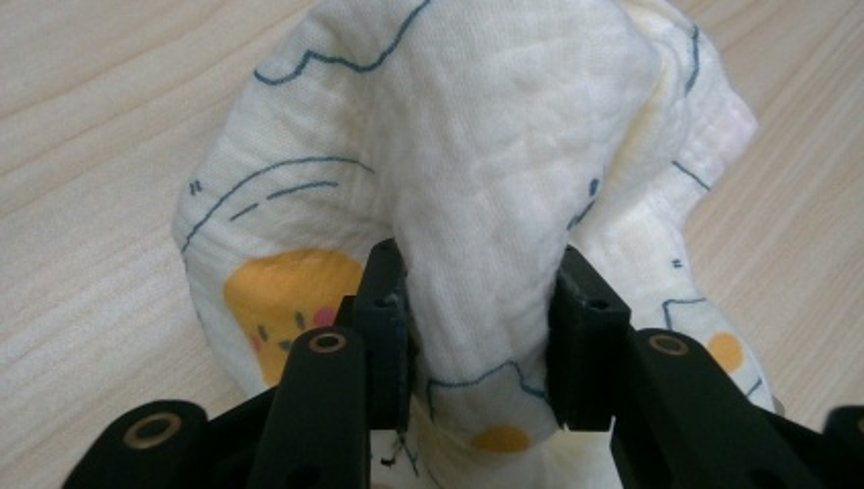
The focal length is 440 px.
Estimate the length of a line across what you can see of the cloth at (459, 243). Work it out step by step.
Real size ≈ 11.5 cm
Opposite edges: (180, 243), (683, 243)
Size in the image = 683 - 180 = 503 px
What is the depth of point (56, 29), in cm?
13.3
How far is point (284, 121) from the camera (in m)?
0.092
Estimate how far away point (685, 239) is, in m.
0.155
